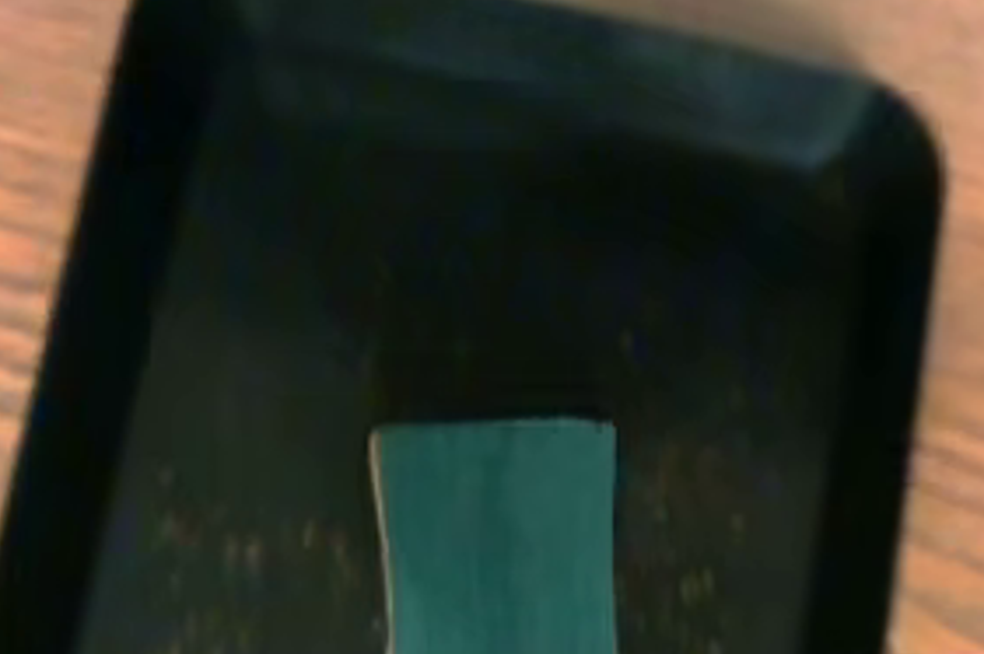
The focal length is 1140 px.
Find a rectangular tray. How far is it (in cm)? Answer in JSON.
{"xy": [817, 323], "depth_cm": 29.9}
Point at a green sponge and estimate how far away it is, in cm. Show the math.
Pixel: (502, 627)
Edge pixels: (386, 635), (613, 630)
Apparent size = √((613 − 386)² + (635 − 630)²) = 227 px
True size ≈ 4.9 cm
Distance from the camera = focal length × true size / apparent size = 1140 × 4.9 / 227 = 24.6 cm
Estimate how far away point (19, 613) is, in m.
0.237
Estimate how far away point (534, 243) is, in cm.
29.1
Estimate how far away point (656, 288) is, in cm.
29.4
